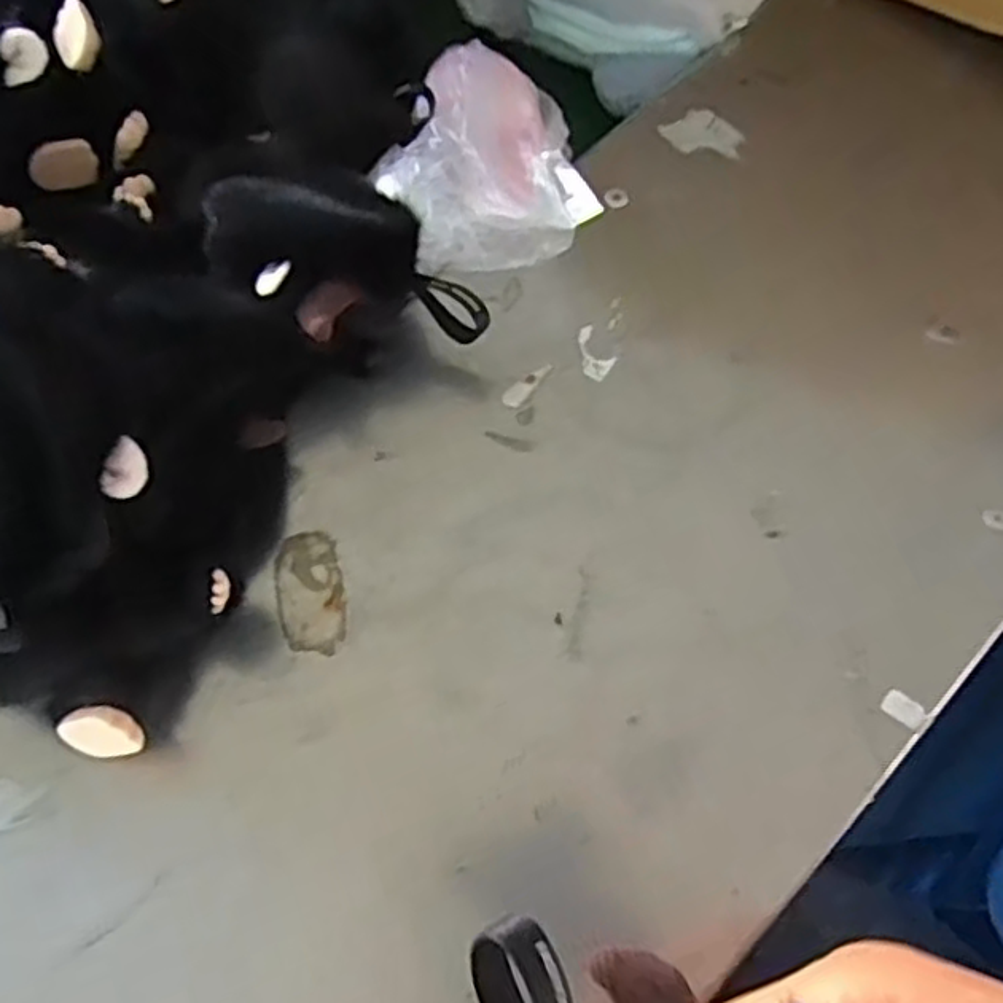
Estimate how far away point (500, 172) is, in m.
0.361
